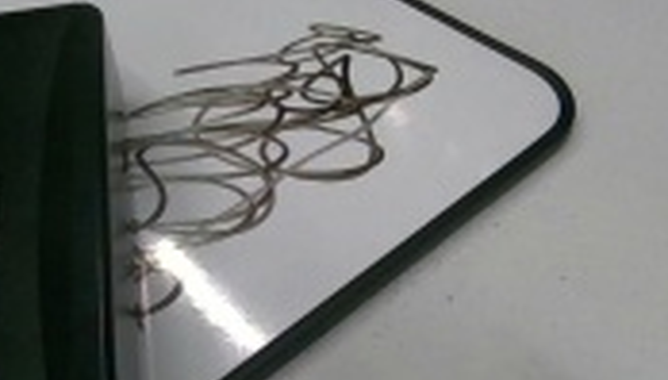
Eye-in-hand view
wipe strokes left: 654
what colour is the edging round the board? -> black
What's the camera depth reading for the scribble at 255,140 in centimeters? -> about 19.7 centimeters
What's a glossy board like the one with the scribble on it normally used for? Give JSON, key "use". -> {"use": "writing or drawing on with dry-erase markers, then wiping clean"}
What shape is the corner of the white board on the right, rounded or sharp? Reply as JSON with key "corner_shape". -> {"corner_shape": "rounded"}
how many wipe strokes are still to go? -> There are 654 wipe strokes left.
